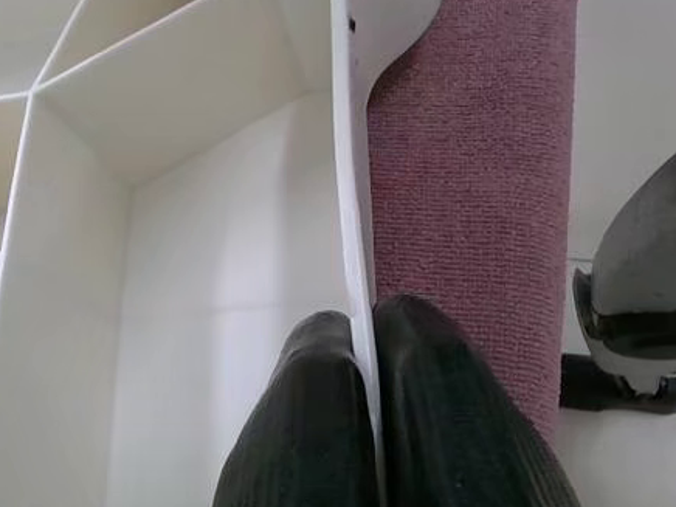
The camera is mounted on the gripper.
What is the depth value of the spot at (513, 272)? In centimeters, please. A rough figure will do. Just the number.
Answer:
14
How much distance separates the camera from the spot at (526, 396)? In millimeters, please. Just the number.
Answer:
127
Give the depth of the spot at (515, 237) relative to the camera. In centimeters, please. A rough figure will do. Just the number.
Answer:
14
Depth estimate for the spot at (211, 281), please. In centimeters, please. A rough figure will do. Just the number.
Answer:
15
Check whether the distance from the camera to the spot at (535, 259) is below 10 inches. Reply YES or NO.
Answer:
YES
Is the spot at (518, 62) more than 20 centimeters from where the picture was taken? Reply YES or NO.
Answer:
NO
